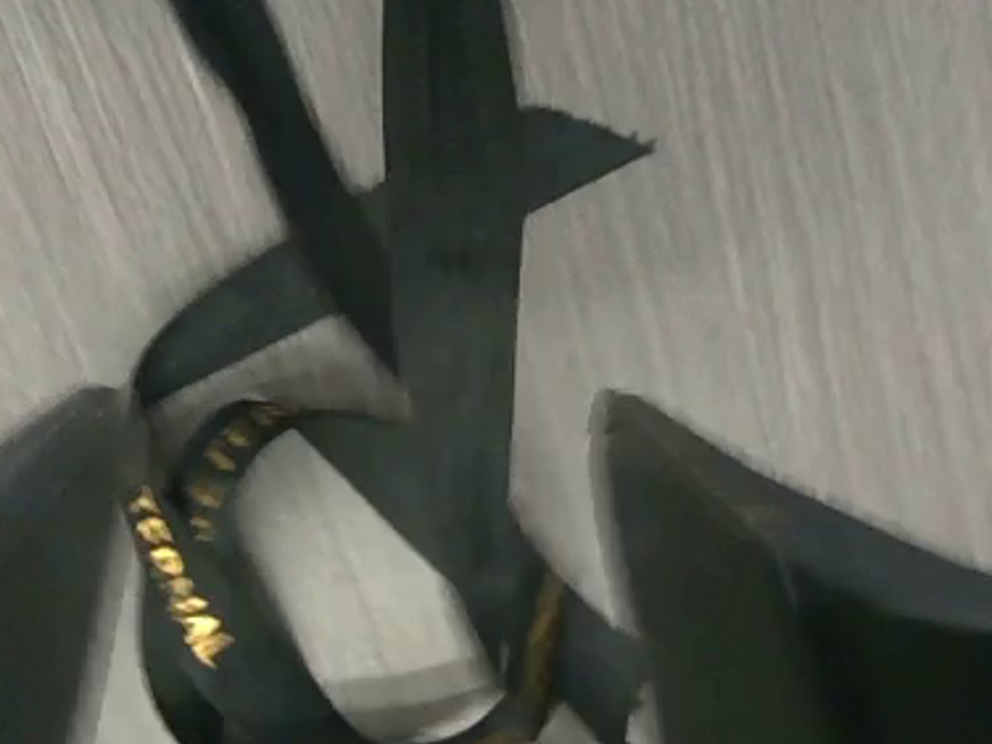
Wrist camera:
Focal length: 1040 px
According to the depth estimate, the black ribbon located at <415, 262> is 11 inches from the camera.
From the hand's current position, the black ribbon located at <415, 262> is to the right.
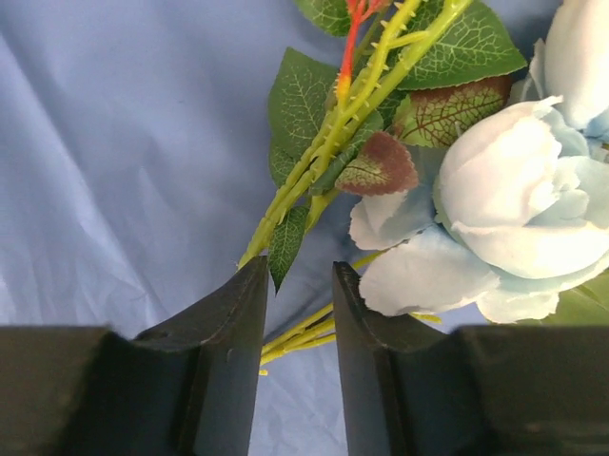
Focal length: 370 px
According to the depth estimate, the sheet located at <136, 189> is 7 inches from the camera.
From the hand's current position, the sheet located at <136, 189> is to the left.
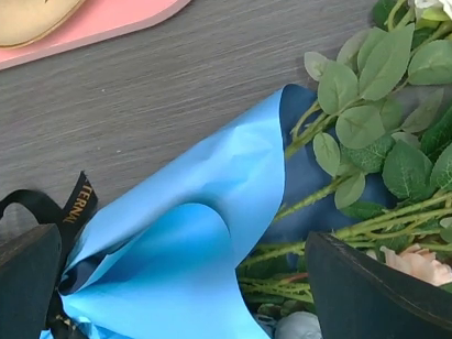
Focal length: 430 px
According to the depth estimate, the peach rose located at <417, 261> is 11 inches from the camera.
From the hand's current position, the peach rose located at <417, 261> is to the right.
